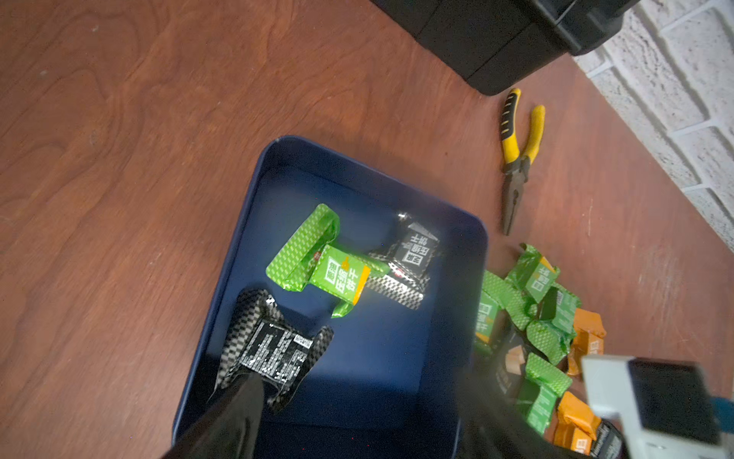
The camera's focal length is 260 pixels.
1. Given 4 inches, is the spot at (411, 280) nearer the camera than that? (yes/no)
no
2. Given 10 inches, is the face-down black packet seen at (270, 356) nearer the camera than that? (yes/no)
yes
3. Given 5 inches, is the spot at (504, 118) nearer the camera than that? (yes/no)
no
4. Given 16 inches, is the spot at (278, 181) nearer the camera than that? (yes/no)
yes
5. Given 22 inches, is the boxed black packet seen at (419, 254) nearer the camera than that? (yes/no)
yes
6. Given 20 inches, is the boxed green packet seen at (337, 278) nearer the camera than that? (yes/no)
yes
